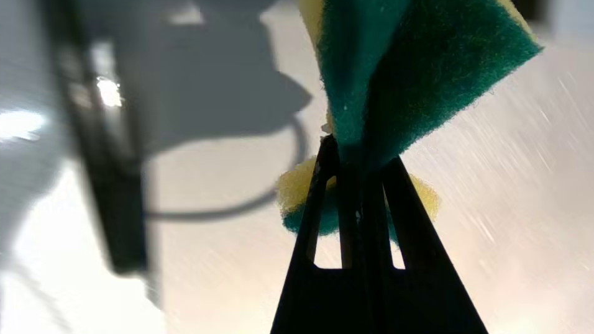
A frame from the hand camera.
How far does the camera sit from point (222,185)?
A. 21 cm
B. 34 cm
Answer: B
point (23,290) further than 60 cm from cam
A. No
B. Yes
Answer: A
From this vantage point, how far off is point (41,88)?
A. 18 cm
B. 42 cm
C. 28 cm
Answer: C
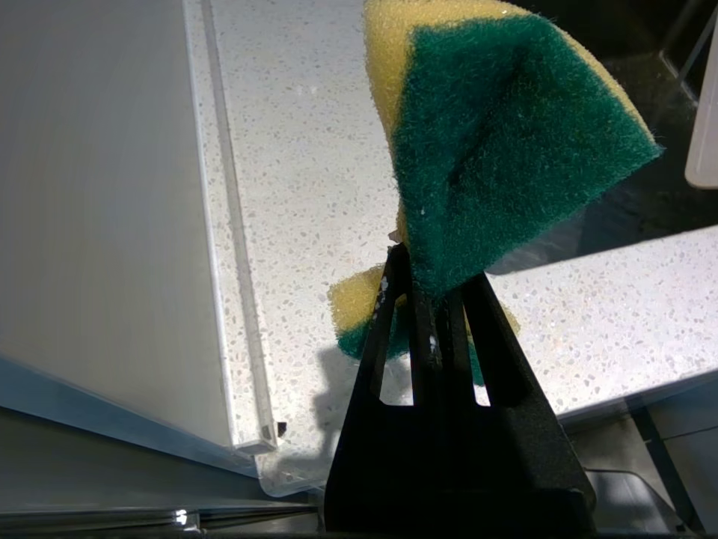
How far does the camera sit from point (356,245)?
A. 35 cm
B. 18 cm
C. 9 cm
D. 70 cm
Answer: A
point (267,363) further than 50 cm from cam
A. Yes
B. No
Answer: B
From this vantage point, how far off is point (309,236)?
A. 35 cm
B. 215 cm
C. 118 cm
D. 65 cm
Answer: A
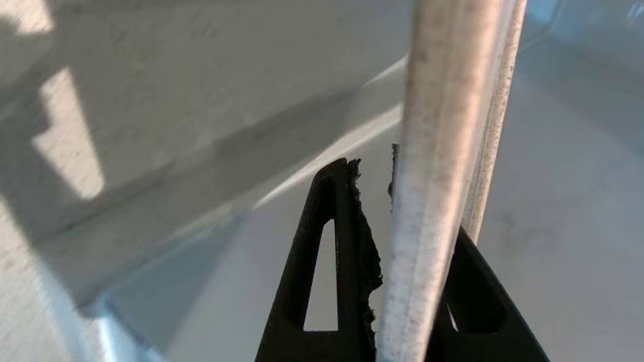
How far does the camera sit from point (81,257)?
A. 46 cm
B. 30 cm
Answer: B
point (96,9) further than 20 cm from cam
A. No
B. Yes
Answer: B
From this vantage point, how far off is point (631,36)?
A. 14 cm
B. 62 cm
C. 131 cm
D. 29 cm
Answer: B
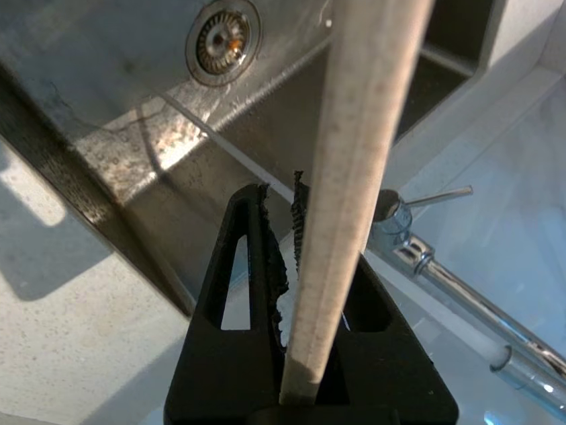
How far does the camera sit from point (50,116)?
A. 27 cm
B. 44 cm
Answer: B
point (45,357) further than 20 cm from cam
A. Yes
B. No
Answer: A
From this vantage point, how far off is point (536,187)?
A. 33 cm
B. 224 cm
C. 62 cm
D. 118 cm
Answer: C
